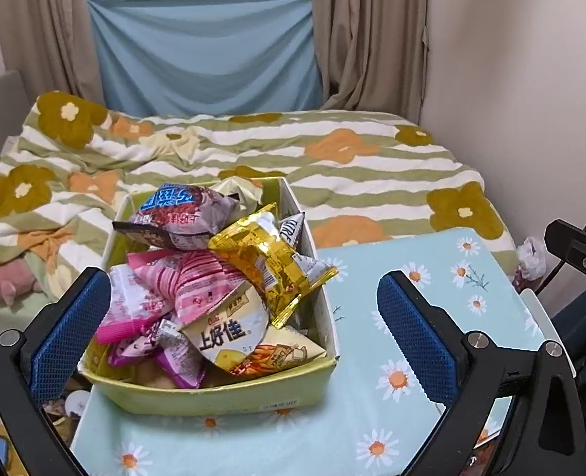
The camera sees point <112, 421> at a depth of 27.8 cm.
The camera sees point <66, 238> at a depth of 69.0 cm.
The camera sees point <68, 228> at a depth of 70.8 cm.
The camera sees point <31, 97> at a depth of 104.9 cm.
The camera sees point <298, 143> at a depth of 117.4 cm.
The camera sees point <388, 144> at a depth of 119.1 cm.
